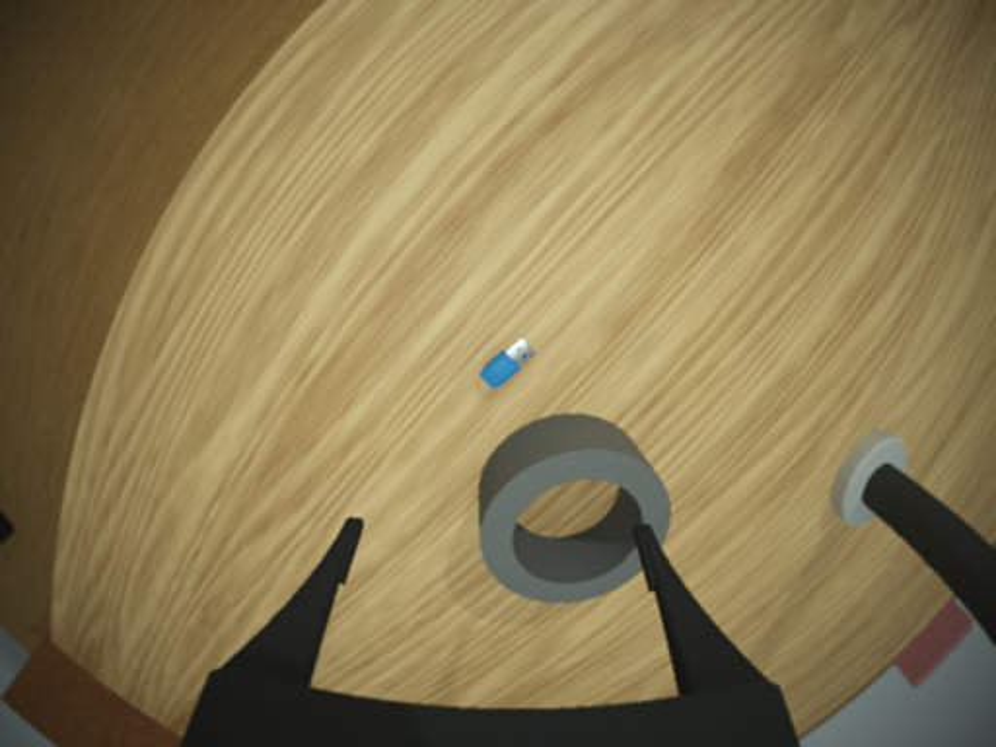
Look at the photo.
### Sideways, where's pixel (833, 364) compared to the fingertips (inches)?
Right 10 inches.

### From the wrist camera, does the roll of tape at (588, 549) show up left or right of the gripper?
Right.

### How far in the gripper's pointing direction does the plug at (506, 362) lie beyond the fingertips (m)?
0.12 meters.

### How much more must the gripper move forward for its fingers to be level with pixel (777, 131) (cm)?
16 centimeters.

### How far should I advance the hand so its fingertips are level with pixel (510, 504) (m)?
0.07 meters.

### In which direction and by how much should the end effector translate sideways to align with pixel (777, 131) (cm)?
Right 18 centimeters.

